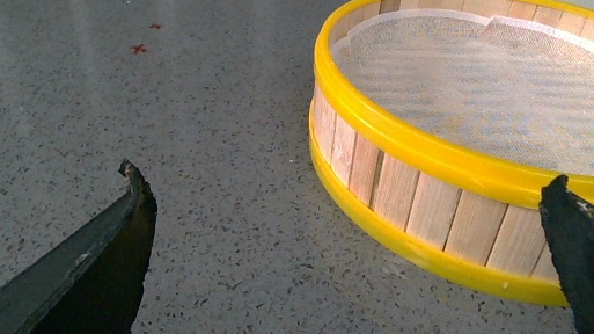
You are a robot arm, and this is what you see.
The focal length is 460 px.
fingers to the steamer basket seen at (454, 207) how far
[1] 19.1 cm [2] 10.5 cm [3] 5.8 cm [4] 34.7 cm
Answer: [2]
